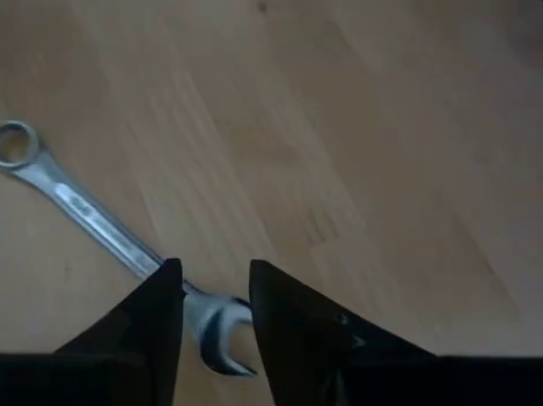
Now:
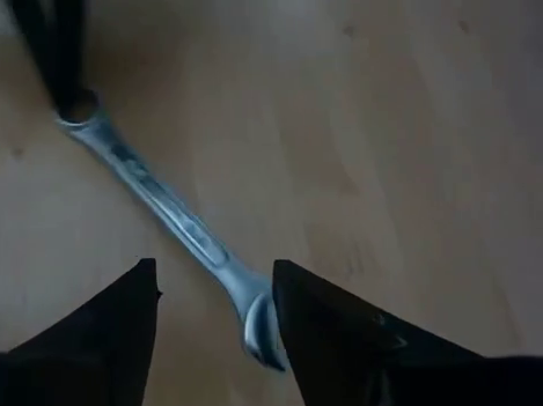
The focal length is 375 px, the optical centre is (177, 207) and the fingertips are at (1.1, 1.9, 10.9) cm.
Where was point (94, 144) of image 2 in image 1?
[37, 182]
